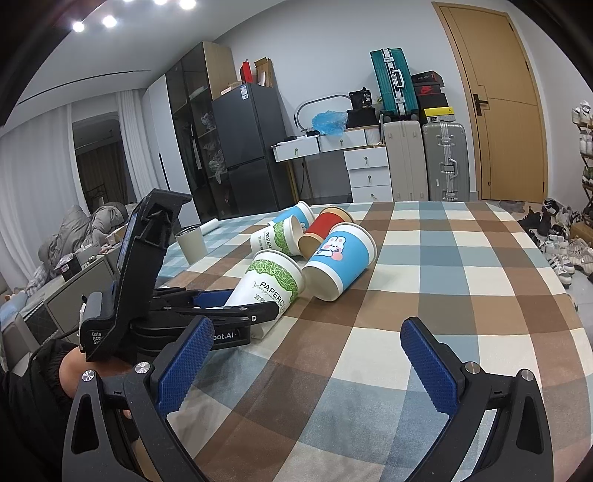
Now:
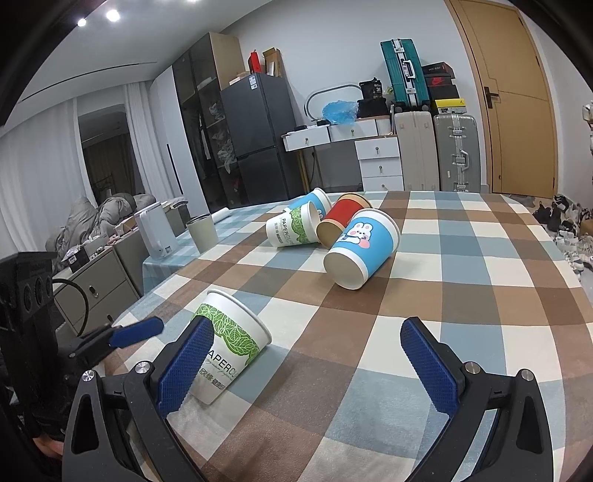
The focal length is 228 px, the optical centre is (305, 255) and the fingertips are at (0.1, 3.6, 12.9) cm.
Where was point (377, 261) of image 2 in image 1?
[352, 273]
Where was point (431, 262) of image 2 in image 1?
[410, 273]
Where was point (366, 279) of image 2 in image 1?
[341, 291]
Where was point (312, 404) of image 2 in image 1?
[287, 411]
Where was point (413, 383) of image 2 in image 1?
[382, 392]
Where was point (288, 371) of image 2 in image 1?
[266, 380]
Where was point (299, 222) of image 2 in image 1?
[282, 236]
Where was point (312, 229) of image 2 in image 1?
[294, 242]
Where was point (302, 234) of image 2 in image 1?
[284, 247]
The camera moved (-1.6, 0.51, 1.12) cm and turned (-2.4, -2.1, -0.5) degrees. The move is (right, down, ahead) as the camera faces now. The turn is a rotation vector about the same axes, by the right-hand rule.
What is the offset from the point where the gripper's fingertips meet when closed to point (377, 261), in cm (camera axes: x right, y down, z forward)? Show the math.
In image 1: (352, 273)
Lens distortion: too large to triangulate
Depth ~ 26.3 cm
Right of the camera ~ 8.6 cm
Down from the camera ~ 0.7 cm
From the fingertips = (right, down, depth) - fingertips = (8.6, 0.7, 26.3) - (0.1, 3.6, 12.9) = (8.5, -2.9, 13.4) cm
Between the fingers? no
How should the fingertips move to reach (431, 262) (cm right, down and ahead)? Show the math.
In image 1: (410, 273)
Lens distortion: too large to triangulate
Depth ~ 28.0 cm
Right of the camera ~ 17.3 cm
Down from the camera ~ 1.0 cm
From the fingertips = (right, down, depth) - fingertips = (17.3, 1.0, 28.0) - (0.1, 3.6, 12.9) = (17.2, -2.6, 15.1) cm
Between the fingers? no
